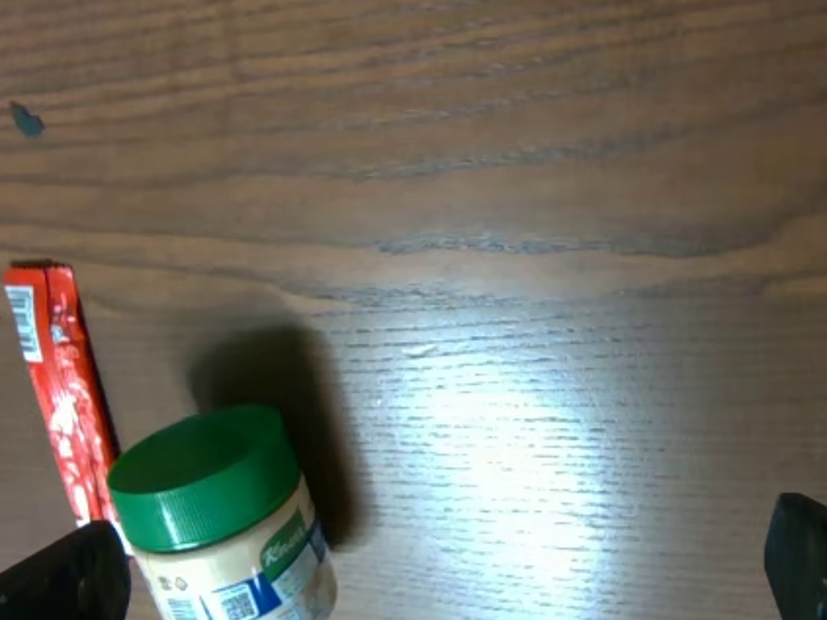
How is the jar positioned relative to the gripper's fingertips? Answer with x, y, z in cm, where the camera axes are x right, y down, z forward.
(-7.4, 1.6, 11.6)
